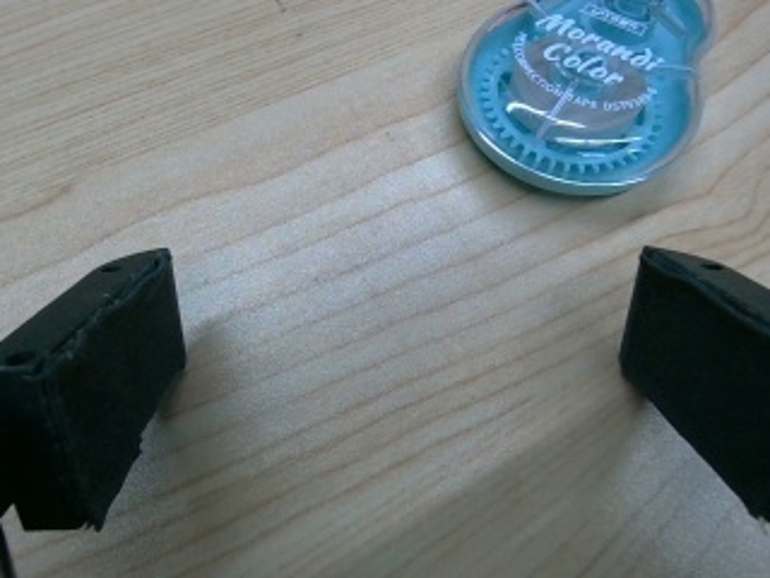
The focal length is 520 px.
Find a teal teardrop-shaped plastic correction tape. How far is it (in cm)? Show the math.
Location: (578, 95)
Edge pixels: (458, 97), (701, 97)
Apparent size = 701 - 458 = 243 px
Actual size ~ 5.2 cm
Depth = focal length * actual size / apparent size = 520 * 5.2 / 243 = 11.1 cm
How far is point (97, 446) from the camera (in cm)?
6.4
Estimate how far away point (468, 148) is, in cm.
11.7
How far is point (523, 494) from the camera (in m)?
0.087
